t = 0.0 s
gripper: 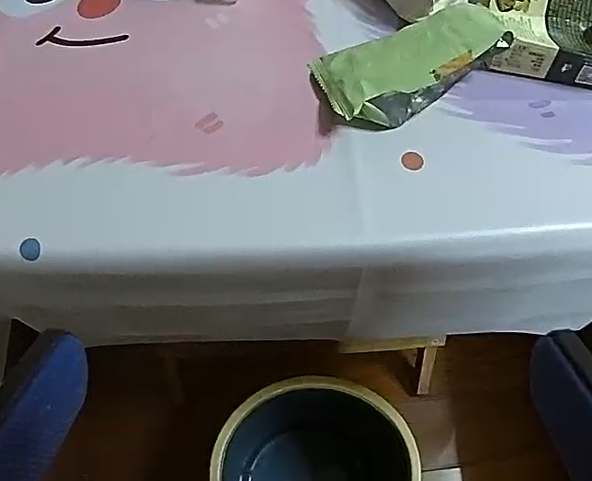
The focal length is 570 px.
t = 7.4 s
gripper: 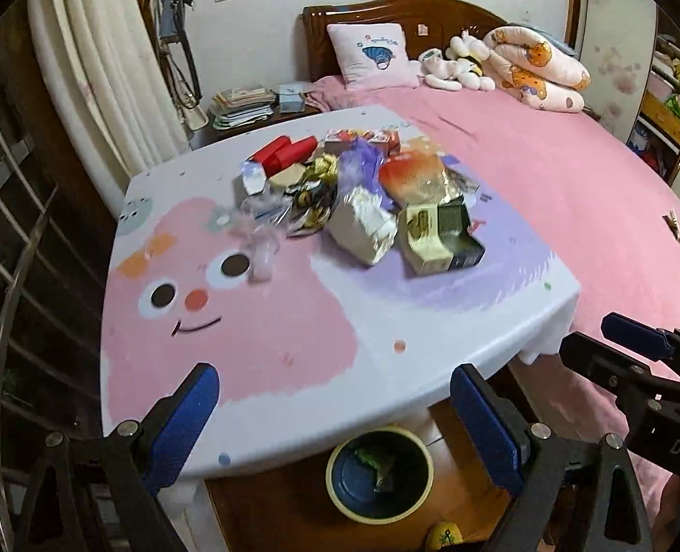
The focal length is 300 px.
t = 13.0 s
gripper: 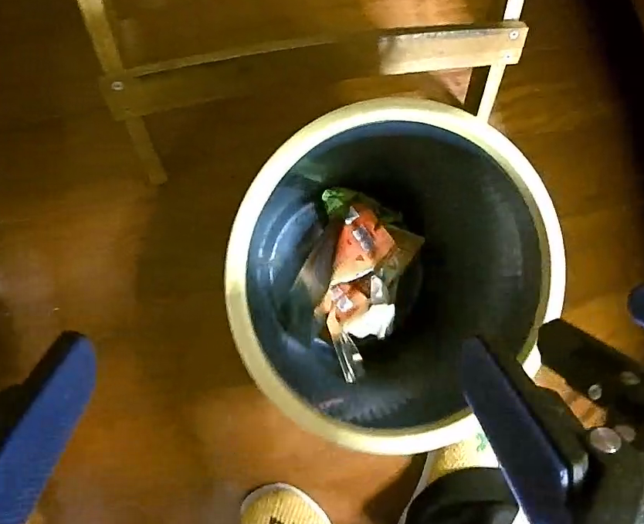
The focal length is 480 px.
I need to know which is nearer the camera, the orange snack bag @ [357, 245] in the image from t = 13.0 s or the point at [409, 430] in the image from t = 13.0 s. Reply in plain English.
Should be the point at [409, 430] in the image from t = 13.0 s.
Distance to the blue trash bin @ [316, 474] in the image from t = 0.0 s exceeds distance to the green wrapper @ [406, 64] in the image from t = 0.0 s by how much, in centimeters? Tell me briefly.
Close to 52.6 centimeters.
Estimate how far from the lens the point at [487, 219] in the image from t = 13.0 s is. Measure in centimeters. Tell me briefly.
About 38.3 centimeters from the camera.
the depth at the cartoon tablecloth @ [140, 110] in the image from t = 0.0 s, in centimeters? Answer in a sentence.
I'd say 32.3 centimeters.
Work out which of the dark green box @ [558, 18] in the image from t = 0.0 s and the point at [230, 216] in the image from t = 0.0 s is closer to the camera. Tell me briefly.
the point at [230, 216] in the image from t = 0.0 s
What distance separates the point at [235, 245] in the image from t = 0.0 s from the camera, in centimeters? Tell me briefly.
Around 28.4 centimeters.
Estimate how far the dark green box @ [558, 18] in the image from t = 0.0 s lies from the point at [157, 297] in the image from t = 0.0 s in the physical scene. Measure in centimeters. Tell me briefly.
Roughly 32.1 centimeters in a straight line.
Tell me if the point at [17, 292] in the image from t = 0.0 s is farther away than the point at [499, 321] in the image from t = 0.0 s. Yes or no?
no
